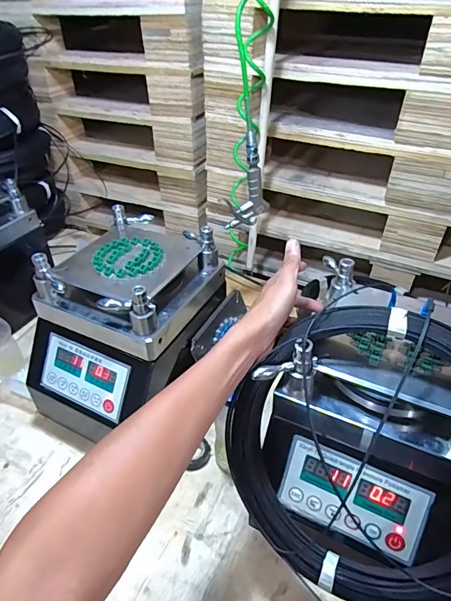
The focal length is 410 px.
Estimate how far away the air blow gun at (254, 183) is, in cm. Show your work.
Edge pixels: (248, 129), (247, 227)
Real span ~ 18.5 cm
Span in pixels = sqrt((248 - 247)**2 + (227 - 129)**2) = 98 px
Depth = focal length * real span / span in pixels = 410 * 18.5 / 98 = 77.4 cm
